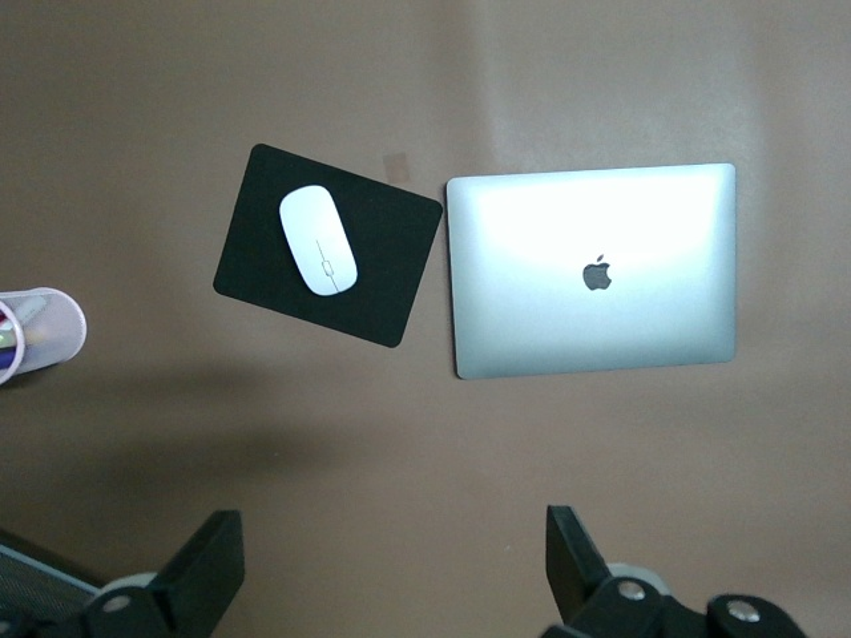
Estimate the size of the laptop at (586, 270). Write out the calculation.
True size ≈ 30.3 cm
Edge pixels: (450, 278), (735, 263)
Size in the image = √((735 − 450)² + (278 − 263)²) = 285 px
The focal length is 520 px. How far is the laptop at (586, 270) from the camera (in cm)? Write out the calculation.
Depth = focal length × true size / size in the image = 520 × 30.3 / 285 = 55.3 cm
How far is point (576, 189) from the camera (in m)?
0.53
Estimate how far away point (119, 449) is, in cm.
56.2
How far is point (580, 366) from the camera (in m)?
0.55
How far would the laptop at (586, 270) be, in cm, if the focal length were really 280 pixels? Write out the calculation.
Depth = focal length × true size / size in the image = 280 × 30.3 / 285 = 29.8 cm
